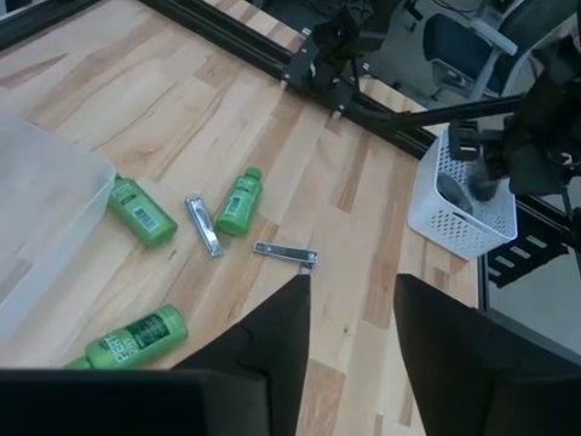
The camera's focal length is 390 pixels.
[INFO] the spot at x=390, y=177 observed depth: 67 cm
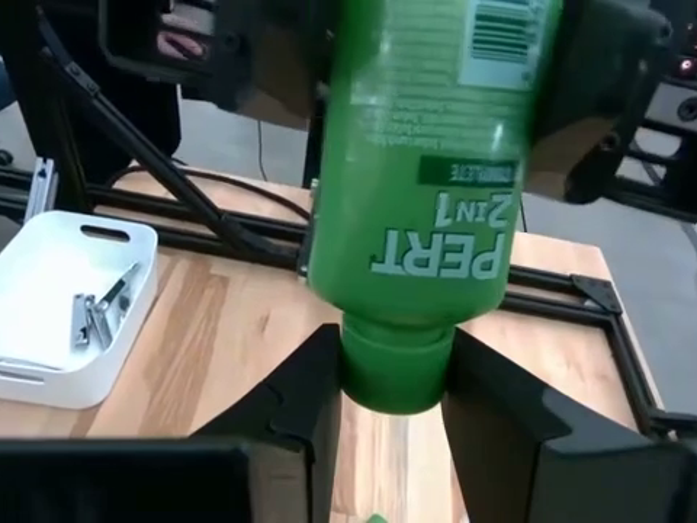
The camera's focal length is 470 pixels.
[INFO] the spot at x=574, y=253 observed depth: 75 cm
